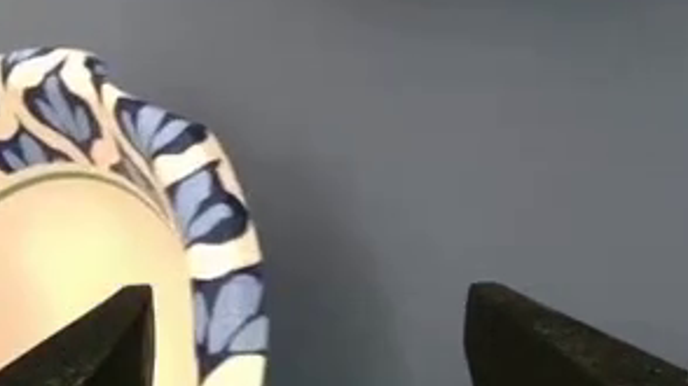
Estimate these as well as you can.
range the surface at [197, 200] to the surface at [99, 29] (cm): 15
the surface at [197, 200] depth estimate (cm): 15
the surface at [62, 45] z-depth (cm): 28
